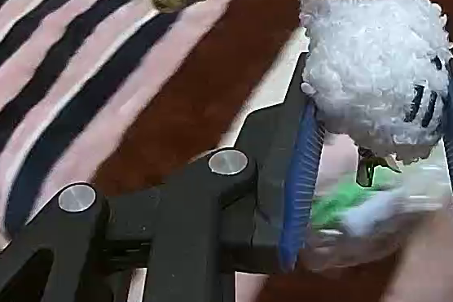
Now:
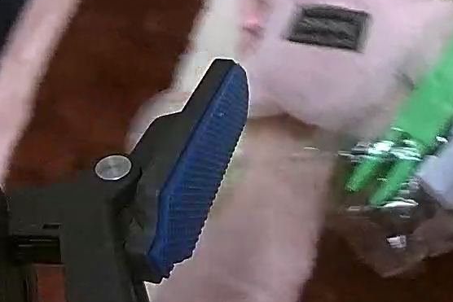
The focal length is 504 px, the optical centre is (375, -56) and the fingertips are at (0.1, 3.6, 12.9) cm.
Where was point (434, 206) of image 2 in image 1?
[348, 234]
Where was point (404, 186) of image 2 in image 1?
[333, 220]
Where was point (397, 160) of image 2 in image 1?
[329, 202]
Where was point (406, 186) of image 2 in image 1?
[334, 220]
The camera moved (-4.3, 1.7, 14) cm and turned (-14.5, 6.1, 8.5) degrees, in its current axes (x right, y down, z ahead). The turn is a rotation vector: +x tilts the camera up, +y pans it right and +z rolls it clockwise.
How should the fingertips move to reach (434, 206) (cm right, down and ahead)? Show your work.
Same point in image 1: (348, 234)
Lens distortion: too large to triangulate
Estimated depth ≈ 14.0 cm
Right of the camera ≈ 1.8 cm
Down from the camera ≈ 8.1 cm
From the fingertips = (right, down, depth) − fingertips = (1.8, 8.1, 14.0) − (0.1, 3.6, 12.9) = (1.7, 4.5, 1.1) cm
Between the fingers? no
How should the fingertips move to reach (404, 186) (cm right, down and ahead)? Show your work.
Same point in image 1: (333, 220)
Lens distortion: too large to triangulate
Estimated depth ≈ 14.1 cm
Right of the camera ≈ 0.9 cm
Down from the camera ≈ 7.4 cm
From the fingertips = (right, down, depth) − fingertips = (0.9, 7.4, 14.1) − (0.1, 3.6, 12.9) = (0.8, 3.8, 1.2) cm
Between the fingers? no
